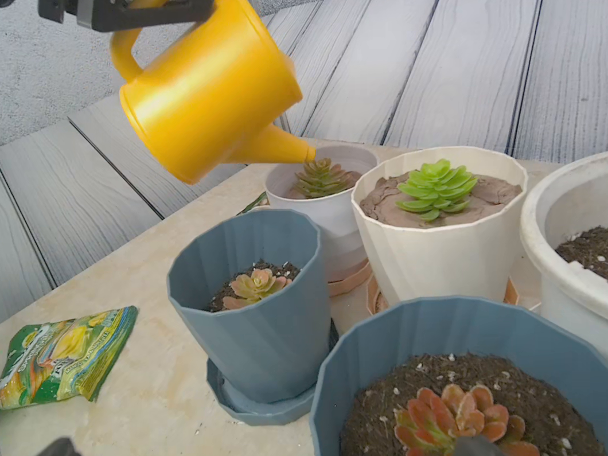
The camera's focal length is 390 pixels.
What's the depth to the point at <69, 351>?
Options: 44.2 cm | 97.2 cm

44.2 cm

how far away is the point at <69, 351> from the point at <3, 94>
Options: 44.5 cm | 22.4 cm

44.5 cm

Taking the point at <439, 280> as the reference, how far behind it is the point at <66, 171> in depth?
Options: 22.7 cm | 36.3 cm

36.3 cm

